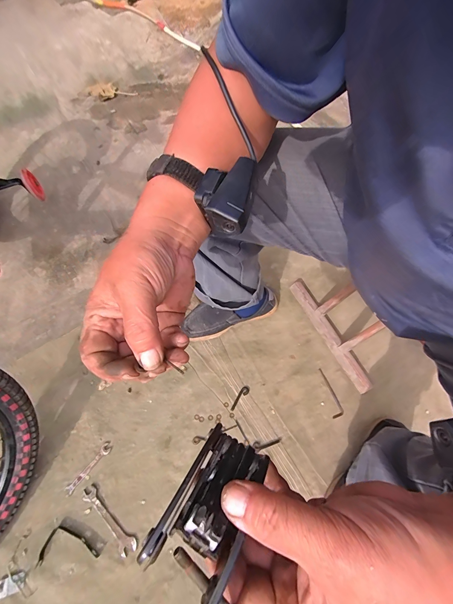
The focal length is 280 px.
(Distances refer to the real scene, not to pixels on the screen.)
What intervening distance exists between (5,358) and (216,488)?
0.819 meters

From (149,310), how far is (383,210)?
18.4 centimetres

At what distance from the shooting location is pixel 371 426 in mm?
625

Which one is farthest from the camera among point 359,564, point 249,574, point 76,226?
point 76,226

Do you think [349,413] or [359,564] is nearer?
[359,564]

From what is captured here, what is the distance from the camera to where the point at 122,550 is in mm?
532

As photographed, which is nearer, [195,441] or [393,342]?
[195,441]

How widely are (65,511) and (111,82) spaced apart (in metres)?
1.678

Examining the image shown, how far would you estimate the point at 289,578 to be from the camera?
0.156 metres

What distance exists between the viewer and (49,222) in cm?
102.2

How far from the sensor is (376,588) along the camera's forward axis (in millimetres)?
125

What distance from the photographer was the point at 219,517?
154 mm

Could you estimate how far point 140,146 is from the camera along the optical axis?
119.4 cm

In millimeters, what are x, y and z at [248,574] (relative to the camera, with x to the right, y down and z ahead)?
(12, 155, 160)

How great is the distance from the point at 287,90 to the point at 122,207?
2.885ft

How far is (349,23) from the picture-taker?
17.3 centimetres

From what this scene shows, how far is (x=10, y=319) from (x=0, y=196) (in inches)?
21.59

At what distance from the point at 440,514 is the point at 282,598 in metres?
0.096

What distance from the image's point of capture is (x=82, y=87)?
1.356 metres

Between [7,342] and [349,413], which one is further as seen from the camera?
[7,342]

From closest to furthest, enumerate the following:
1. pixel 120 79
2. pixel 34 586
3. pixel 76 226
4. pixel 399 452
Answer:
1. pixel 399 452
2. pixel 34 586
3. pixel 76 226
4. pixel 120 79

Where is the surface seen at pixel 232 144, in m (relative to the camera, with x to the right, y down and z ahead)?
(0.005, -0.148, 0.265)

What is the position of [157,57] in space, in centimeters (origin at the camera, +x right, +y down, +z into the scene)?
(-33.8, -119.2, 137.6)
